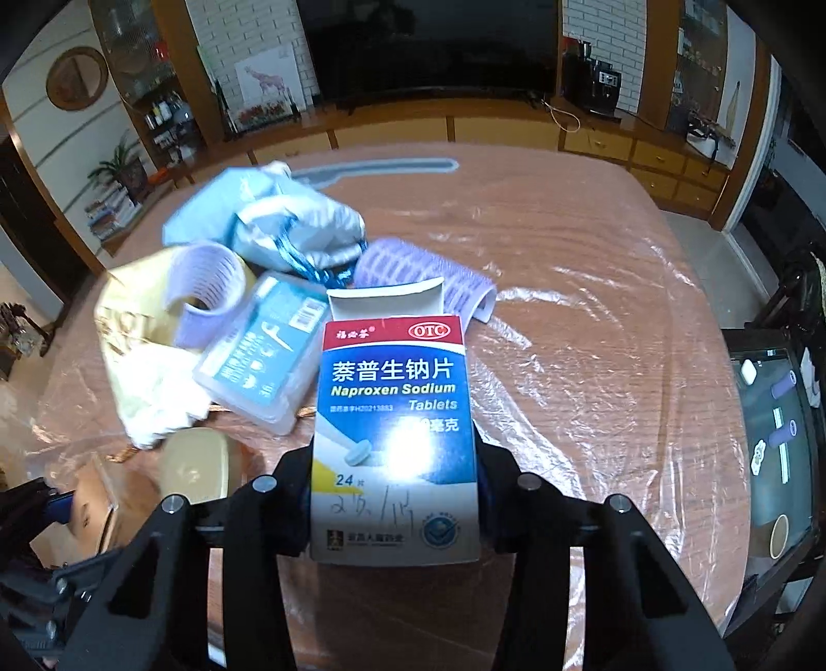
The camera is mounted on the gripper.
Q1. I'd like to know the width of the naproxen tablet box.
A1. About 4.6 centimeters.

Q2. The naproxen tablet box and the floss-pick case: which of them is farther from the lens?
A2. The floss-pick case is the farther one.

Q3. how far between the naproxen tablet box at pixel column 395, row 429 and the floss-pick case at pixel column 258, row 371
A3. Close to 8.3 centimeters.

